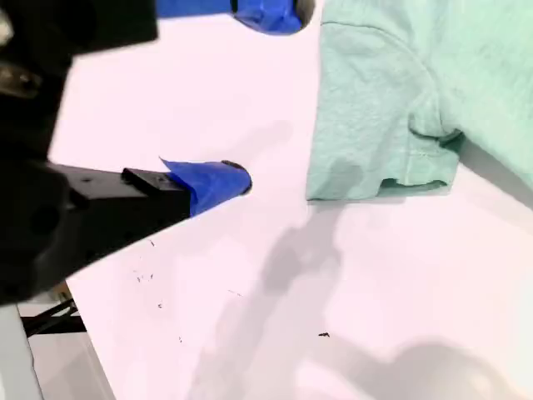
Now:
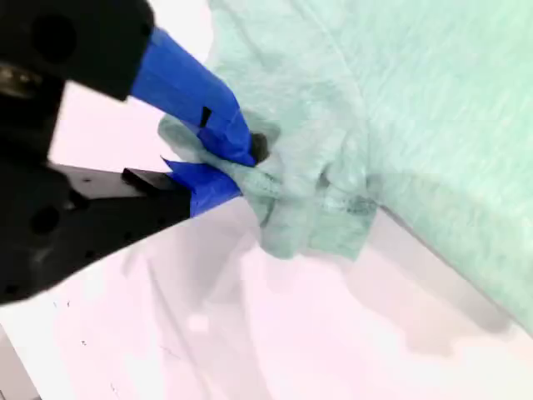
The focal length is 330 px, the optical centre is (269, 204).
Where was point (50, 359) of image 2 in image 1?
[112, 307]
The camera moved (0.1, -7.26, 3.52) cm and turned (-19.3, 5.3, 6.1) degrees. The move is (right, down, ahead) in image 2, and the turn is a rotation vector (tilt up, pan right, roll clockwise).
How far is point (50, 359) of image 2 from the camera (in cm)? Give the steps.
Same point in image 1: (112, 307)
Lens distortion: small
Without the rotation = (112, 307) rotated by (19.3, -5.3, -6.1) degrees = (89, 212)
Disparity in y = 212 - 359 = -147 px
Pixels from centre = 212 - 204 = 8 px
Depth = (focal length × move down - pixels from centre × move ahead) / disparity = (330 × (-7.26) - 8 × 3.52) / (-147) = (-2395.8 - 28.16) / (-147) = -2423.96 / (-147) = 16.5 cm
